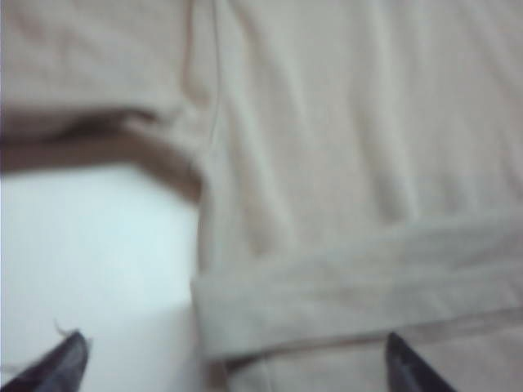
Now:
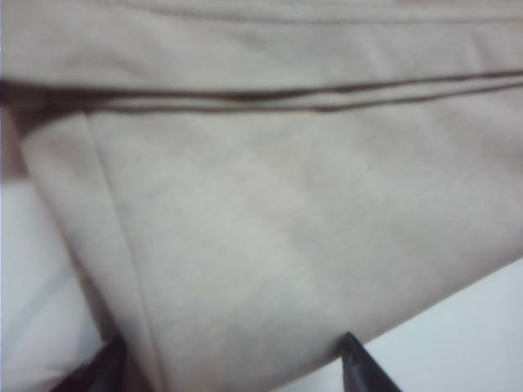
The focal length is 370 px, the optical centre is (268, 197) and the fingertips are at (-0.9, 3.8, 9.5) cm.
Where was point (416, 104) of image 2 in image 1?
[473, 332]
